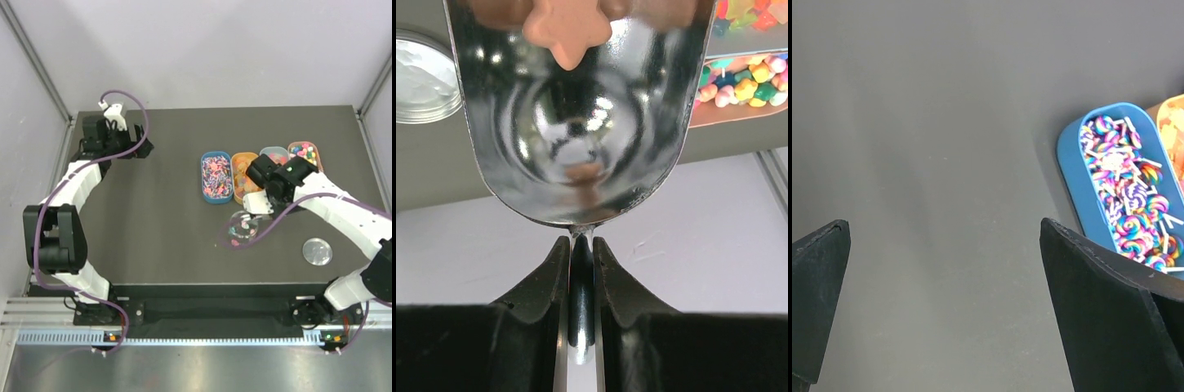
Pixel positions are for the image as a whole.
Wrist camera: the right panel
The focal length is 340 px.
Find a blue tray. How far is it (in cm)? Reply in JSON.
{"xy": [1069, 162], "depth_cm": 33.5}
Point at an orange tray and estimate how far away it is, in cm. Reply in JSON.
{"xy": [1171, 104], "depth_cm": 37.6}
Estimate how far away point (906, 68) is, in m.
0.327
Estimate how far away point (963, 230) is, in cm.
31.6
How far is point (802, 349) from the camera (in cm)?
10.1
